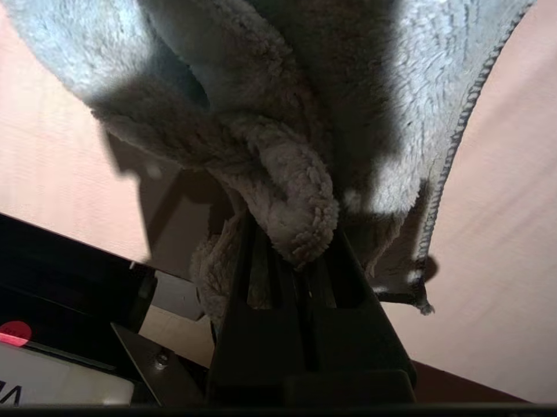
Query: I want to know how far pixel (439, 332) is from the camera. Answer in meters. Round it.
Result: 0.21m
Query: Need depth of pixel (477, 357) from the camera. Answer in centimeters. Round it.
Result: 22cm
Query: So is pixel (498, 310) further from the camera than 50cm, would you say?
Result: no
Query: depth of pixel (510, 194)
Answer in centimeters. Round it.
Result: 17cm
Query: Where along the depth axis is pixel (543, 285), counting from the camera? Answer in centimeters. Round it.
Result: 20cm
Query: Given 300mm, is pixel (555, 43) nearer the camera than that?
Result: yes
